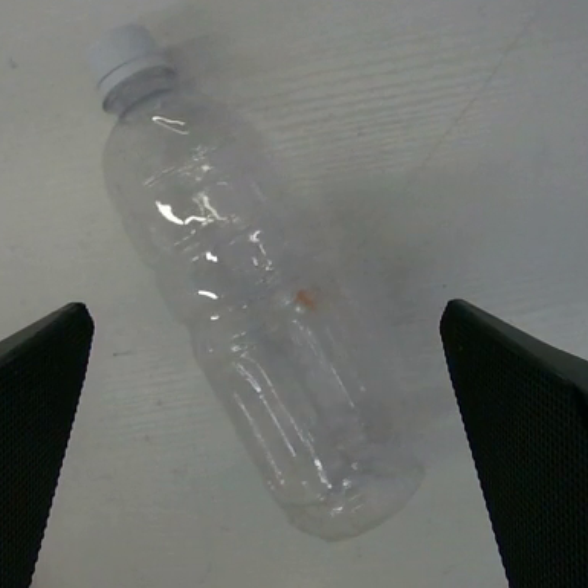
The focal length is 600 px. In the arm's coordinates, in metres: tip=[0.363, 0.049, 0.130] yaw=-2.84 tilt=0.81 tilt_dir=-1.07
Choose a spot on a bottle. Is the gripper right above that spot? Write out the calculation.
Bottle: pixel (281, 339)
Spot straight below the gripper: (323, 248)
Gap right in the image: about -0.018 m
Gap up in the image: about -0.041 m
Image right, in the arm's axes = (cos(yaw), sin(yaw)) = (cos(-2.84), sin(-2.84)) = (-0.955, -0.297)
Image up, in the arm's axes = (-sin(yaw), cos(yaw)) = (0.297, -0.955)
Move = gap right * image right + gap up * image up = -0.018 * (-0.955, -0.297) + (-0.041) * (0.297, -0.955) = (0.005, 0.045) m
Target = tip + move = (0.363, 0.049) + (0.005, 0.045) = (0.368, 0.094) m
Length of the move = sqrt(0.005^2 + 0.045^2) = 0.045 m
Lined up (within 0.02 m)? 0.045 >= 0.02, so no
